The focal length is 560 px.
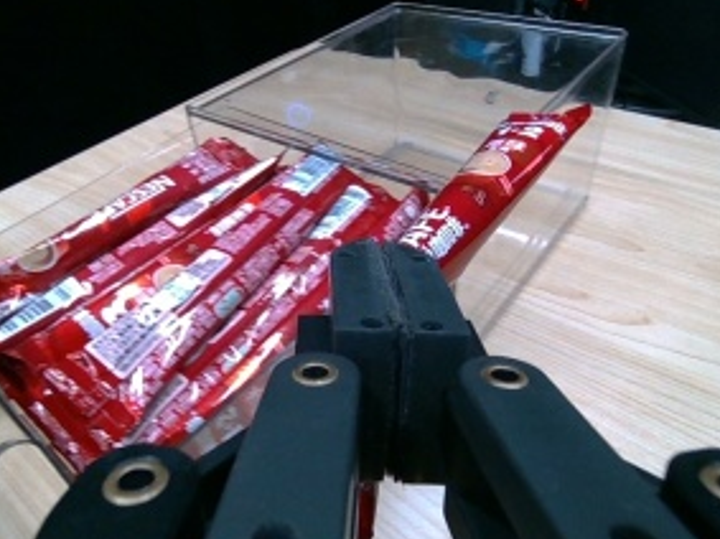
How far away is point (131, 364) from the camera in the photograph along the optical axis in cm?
15.8

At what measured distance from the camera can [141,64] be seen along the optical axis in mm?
1149

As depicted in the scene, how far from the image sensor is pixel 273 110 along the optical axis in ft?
1.049

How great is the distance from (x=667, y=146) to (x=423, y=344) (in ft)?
1.398

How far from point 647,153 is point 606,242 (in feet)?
0.392

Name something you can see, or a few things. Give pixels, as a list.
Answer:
- clear plastic box (581,143)
- long red snack packet (492,186)

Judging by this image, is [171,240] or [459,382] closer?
[459,382]

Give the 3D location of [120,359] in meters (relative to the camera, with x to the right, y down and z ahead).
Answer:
(-0.070, 0.026, 0.157)

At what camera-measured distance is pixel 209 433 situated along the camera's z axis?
15.0 cm

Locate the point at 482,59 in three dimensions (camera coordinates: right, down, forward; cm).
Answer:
(8.0, -13.8, 36.7)

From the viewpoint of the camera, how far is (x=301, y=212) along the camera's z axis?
21.3 cm

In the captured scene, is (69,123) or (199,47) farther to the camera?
(199,47)

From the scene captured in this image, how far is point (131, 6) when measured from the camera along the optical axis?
109.5cm

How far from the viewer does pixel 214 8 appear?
4.166 ft

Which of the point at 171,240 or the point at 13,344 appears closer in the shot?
the point at 13,344

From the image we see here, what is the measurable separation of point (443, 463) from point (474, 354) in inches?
0.67

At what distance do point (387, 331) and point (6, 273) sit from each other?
0.571 feet

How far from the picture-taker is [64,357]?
0.526 feet
